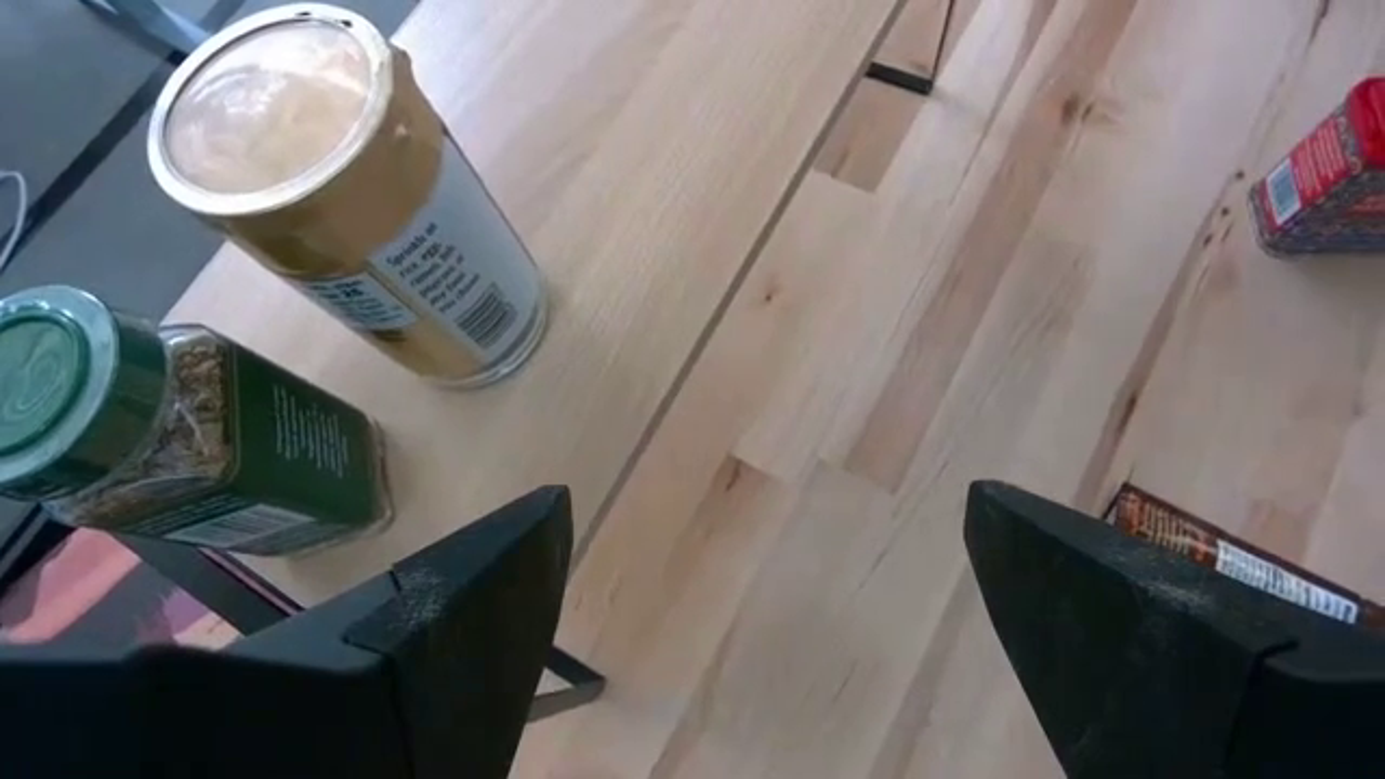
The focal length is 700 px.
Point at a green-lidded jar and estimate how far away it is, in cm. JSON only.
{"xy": [152, 423], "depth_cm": 15.0}
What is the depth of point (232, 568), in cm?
21.9
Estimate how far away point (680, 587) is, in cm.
35.8
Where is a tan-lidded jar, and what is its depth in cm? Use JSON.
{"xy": [347, 195], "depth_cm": 15.0}
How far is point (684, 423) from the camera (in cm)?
38.7
